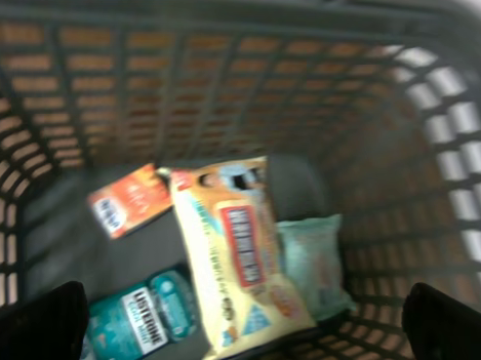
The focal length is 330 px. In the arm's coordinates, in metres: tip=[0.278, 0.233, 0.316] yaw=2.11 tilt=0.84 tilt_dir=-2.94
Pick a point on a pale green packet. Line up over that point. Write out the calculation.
Pale green packet: pixel (313, 264)
Spot straight below the gripper: (151, 296)
Offset right in the image ~ 0.180 m
Offset up in the image ~ 0.037 m
Image right, in the arm's axes = (cos(yaw), sin(yaw)) = (cos(2.11), sin(2.11)) = (-0.513, 0.858)
Image up, in the arm's axes = (-sin(yaw), cos(yaw)) = (-0.858, -0.513)
Move = offset right * image right + offset up * image up = 0.180 * (-0.513, 0.858) + 0.037 * (-0.858, -0.513) = (-0.124, 0.135) m
Goal = tip + move = (0.278, 0.233) + (-0.124, 0.135) = (0.154, 0.368) m
Distance to move = sqrt((-0.124)**2 + 0.135**2) = 0.183 m
Lined up before moving (within 0.02 m)? 0.183 >= 0.02, so no
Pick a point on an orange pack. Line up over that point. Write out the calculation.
Orange pack: pixel (132, 200)
Spot straight below the gripper: (151, 296)
Offset right in the image ~ -0.026 m
Offset up in the image ~ 0.096 m
Image right, in the arm's axes = (cos(yaw), sin(yaw)) = (cos(2.11), sin(2.11)) = (-0.513, 0.858)
Image up, in the arm's axes = (-sin(yaw), cos(yaw)) = (-0.858, -0.513)
Move = offset right * image right + offset up * image up = -0.026 * (-0.513, 0.858) + 0.096 * (-0.858, -0.513) = (-0.069, -0.072) m
Goal = tip + move = (0.278, 0.233) + (-0.069, -0.072) = (0.209, 0.161) m
Distance to move = sqrt((-0.069)**2 + (-0.072)**2) = 0.100 m
Lined up before moving (within 0.02 m)? 0.100 >= 0.02, so no
